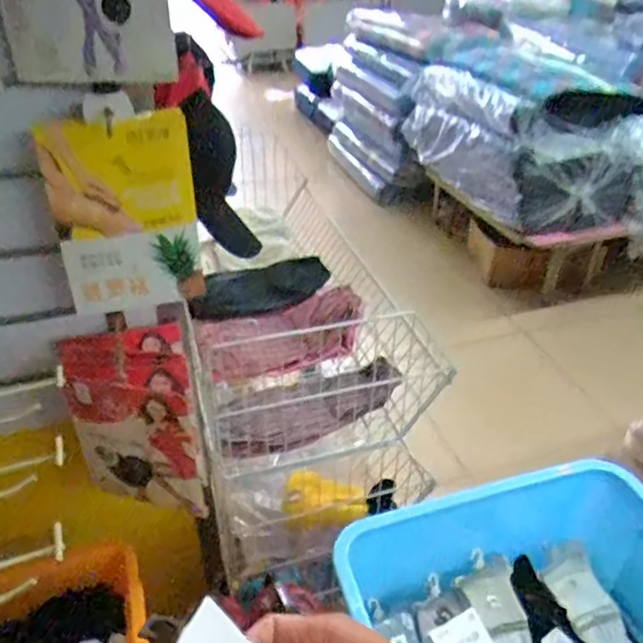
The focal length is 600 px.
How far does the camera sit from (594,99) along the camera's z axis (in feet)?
8.104

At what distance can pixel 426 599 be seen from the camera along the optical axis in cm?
96.3

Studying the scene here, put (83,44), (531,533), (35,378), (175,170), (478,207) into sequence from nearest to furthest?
(83,44) → (175,170) → (35,378) → (531,533) → (478,207)

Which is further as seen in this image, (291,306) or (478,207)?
(478,207)

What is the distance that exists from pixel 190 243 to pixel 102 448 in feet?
1.075

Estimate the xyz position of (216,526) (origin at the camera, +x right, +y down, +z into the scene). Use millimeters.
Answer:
(-205, 400, 1168)

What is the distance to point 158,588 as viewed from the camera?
1.119 m

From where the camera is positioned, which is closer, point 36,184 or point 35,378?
point 36,184

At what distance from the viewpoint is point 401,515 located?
95.0 centimetres

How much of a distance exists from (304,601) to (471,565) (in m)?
0.367

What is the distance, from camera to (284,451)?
1.037 meters

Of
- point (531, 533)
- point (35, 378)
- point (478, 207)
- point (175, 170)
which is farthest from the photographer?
point (478, 207)

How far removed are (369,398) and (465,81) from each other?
6.188ft

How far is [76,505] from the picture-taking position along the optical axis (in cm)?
107.0

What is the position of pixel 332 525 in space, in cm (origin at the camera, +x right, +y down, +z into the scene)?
(2.3, 41.6, 122.1)

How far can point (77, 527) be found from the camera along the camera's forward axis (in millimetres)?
1082

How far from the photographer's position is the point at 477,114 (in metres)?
2.393

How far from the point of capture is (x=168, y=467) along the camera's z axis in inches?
33.87

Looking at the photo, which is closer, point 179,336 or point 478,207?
point 179,336

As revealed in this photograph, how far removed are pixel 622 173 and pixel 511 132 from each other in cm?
44.8

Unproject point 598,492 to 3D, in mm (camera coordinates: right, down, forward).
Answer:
(441, 272, 953)

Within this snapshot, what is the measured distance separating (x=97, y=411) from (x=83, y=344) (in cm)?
9.8

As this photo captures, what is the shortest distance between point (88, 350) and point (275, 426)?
1.128 ft
